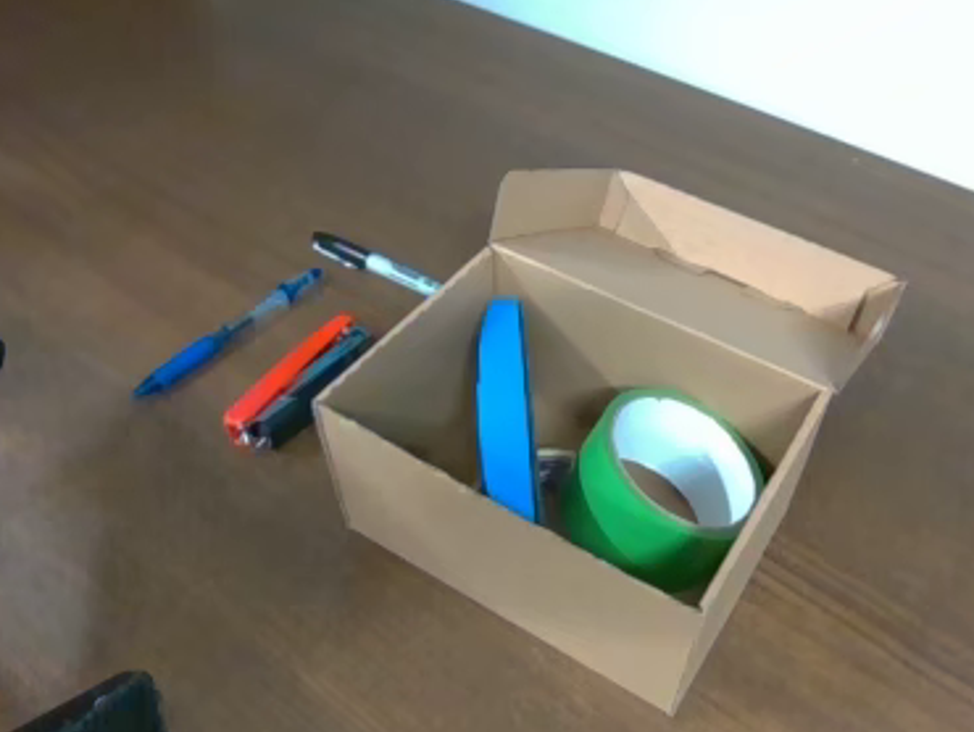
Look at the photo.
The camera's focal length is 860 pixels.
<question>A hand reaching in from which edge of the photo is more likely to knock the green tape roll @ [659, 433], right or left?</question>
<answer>Right</answer>
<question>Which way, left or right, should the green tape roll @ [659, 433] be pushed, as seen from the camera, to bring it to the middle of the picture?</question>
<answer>Left</answer>
